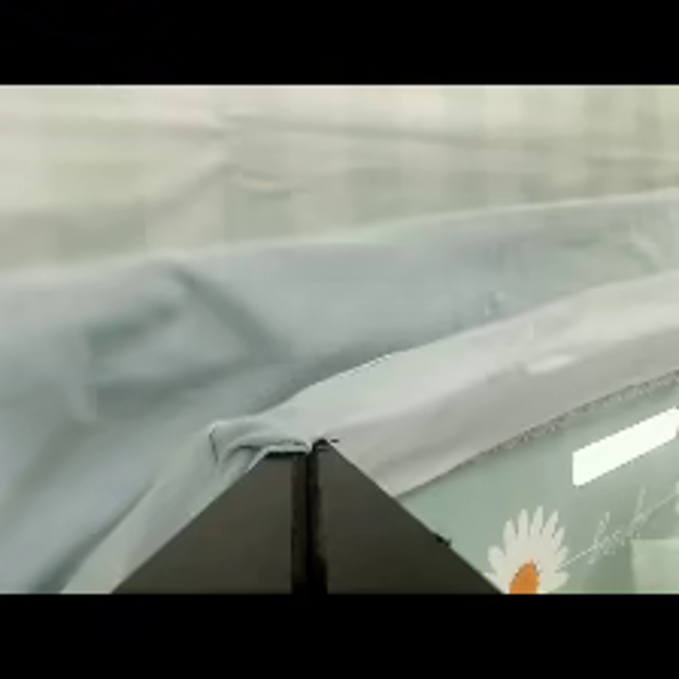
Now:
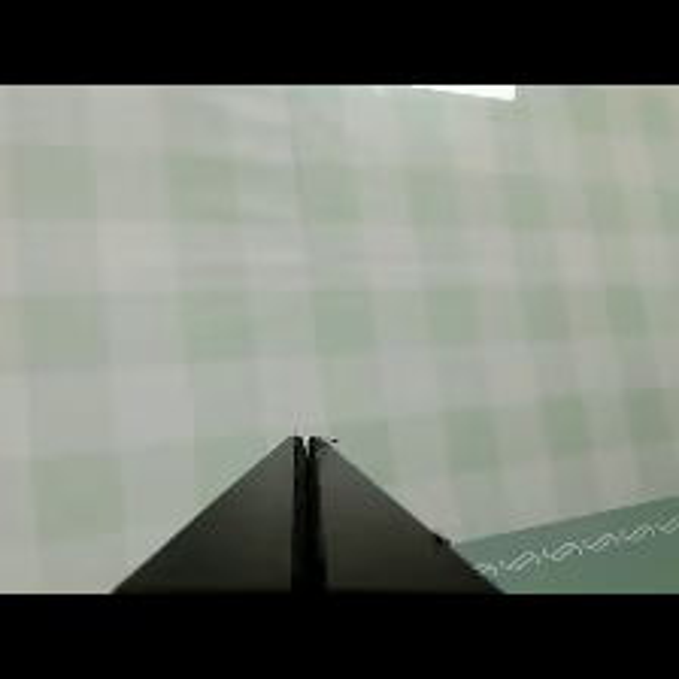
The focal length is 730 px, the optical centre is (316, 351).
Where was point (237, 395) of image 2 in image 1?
[125, 307]
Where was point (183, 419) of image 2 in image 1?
[54, 340]
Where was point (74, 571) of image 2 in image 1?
out of view
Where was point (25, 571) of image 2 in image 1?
out of view
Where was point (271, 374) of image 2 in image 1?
[168, 278]
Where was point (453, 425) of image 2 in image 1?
[364, 337]
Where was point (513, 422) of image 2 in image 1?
[423, 331]
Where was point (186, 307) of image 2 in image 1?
[58, 185]
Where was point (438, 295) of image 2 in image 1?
[364, 181]
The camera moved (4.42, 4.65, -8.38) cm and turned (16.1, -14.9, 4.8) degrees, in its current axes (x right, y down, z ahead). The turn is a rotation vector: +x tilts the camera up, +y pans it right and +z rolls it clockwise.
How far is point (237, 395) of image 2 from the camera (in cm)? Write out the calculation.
In image 1: (125, 307)
Lens distortion: small
With the camera's turn undone = (125, 307) rotated by (-16.1, 14.9, -4.8) degrees = (323, 522)
Disparity in y = 522 - 395 = 127 px
Pixels from centre = 522 - 351 = 171 px
Depth = (focal length · move down - pixels from centre · move ahead) / disparity = (730 · 4.65 - 171 · (-8.38)) / 127 = (3394.5 - (-1432.98)) / 127 = 4827.48 / 127 = 38.0 cm
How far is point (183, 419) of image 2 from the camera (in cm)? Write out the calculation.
In image 1: (54, 340)
Lens distortion: small
With the camera's turn undone = (54, 340) rotated by (-16.1, 14.9, -4.8) degrees = (258, 559)
Disparity in y = 559 - 419 = 140 px
Pixels from centre = 559 - 351 = 208 px
Depth = (focal length · move down - pixels from centre · move ahead) / disparity = (730 · 4.65 - 208 · (-8.38)) / 140 = (3394.5 - (-1743.04)) / 140 = 5137.54 / 140 = 36.7 cm
